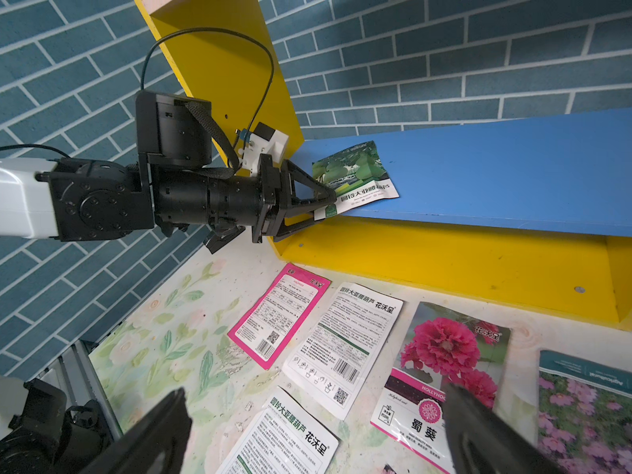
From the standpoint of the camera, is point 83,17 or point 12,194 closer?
point 12,194

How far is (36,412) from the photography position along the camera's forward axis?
309 millimetres

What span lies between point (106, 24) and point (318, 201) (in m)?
0.576

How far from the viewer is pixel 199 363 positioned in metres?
0.448

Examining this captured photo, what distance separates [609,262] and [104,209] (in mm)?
585

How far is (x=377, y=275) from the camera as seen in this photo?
45.5 cm

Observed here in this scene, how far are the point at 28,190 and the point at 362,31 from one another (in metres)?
0.580

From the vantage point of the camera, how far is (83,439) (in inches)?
14.10

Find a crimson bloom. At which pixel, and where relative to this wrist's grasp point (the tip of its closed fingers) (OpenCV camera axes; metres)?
(448,352), offset (0.171, 0.085, 0.250)

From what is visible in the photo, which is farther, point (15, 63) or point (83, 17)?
point (83, 17)

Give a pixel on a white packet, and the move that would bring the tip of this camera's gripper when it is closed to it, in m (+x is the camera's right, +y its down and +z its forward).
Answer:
(345,340), offset (0.046, 0.091, 0.302)

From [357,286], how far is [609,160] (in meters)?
0.328

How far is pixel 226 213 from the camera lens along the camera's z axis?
11.76 inches

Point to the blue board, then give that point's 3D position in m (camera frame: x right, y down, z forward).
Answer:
[501, 172], at (0.224, -0.072, 0.331)

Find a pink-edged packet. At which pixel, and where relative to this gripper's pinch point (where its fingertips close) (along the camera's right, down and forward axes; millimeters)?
(278, 316), offset (-64, 78, 369)

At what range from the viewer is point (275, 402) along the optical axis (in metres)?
0.364

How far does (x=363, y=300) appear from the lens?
432 mm

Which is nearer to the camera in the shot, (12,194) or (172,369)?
(12,194)

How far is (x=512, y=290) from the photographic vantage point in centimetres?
36.6

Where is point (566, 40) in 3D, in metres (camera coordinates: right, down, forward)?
(0.358, -0.262, 0.400)

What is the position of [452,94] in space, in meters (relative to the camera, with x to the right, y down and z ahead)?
(0.261, -0.254, 0.529)

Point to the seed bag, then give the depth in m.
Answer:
(353, 172), 0.430 m

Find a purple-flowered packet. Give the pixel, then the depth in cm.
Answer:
[616, 409], 26.3 cm
